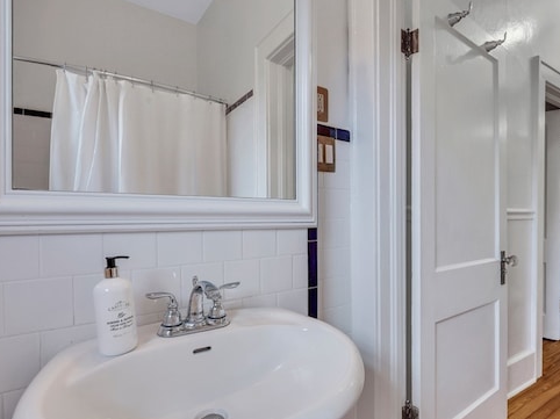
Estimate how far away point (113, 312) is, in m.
0.655
